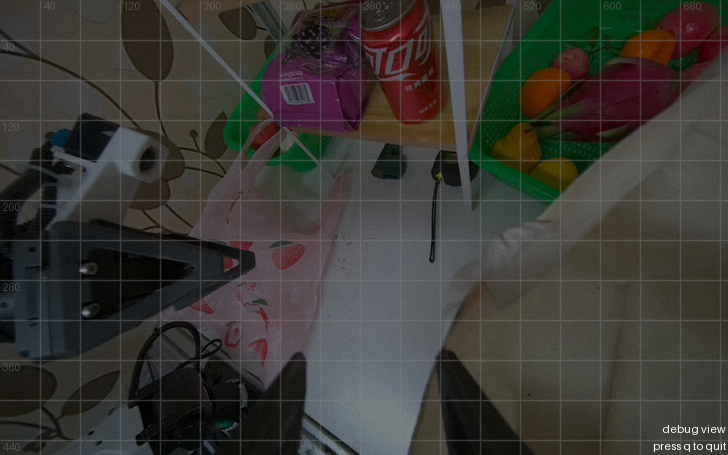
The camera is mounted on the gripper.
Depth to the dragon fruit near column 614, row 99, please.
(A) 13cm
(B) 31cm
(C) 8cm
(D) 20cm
(B)
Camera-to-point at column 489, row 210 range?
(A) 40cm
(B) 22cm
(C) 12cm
(A)
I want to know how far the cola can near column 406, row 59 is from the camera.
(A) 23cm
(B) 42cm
(A)
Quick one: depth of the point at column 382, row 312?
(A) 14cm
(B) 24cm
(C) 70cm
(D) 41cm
(D)
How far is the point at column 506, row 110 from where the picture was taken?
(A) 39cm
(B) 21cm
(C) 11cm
(A)
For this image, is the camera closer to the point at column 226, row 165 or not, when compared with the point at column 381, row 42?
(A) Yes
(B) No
(B)
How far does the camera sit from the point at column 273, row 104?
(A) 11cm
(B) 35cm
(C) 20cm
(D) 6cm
(B)
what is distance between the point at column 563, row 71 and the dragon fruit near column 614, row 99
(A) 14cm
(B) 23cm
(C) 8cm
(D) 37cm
(C)
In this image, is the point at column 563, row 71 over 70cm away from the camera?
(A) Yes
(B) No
(B)
